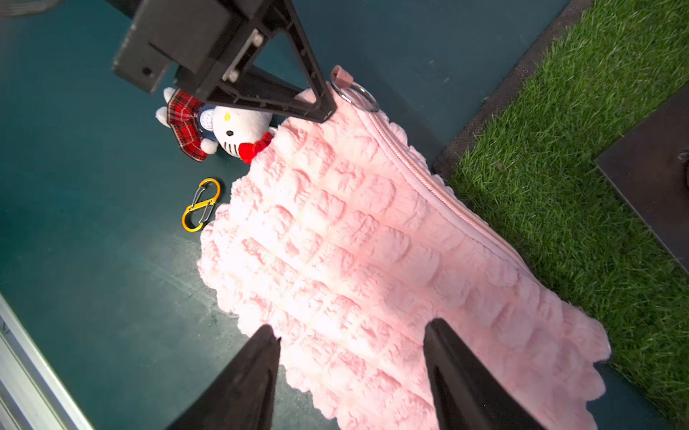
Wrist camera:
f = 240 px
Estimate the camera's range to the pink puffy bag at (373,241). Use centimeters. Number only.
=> 16.1
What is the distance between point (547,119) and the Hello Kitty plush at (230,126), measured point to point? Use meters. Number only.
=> 0.295
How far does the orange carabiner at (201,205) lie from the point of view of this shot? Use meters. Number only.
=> 0.235
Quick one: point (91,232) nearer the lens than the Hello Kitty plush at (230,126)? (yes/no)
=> No.
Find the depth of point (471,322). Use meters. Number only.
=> 0.152
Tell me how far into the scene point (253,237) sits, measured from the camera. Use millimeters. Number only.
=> 169
